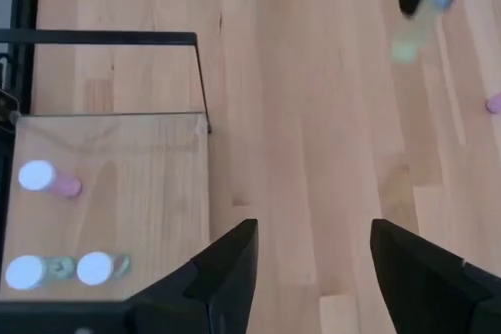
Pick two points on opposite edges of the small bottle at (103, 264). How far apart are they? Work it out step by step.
True span ≈ 2.5 cm
Endpoints: (103, 252), (103, 283)
Span in the image = 283 − 252 = 31 px
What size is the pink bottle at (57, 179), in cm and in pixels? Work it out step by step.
True span ≈ 6.1 cm
Endpoints: (19, 172), (81, 184)
Span in the image = √((81 − 19)² + (184 − 172)²) = 63 px
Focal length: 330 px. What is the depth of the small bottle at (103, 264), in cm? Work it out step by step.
Distance from the camera = focal length × true span ÷ span in the image = 330 × 2.5 ÷ 31 = 26.6 cm
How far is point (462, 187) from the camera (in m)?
0.44
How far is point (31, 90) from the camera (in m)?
0.40
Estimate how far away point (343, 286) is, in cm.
39.5
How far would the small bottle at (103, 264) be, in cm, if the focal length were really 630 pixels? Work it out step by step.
Distance from the camera = focal length × true span ÷ span in the image = 630 × 2.5 ÷ 31 = 50.8 cm
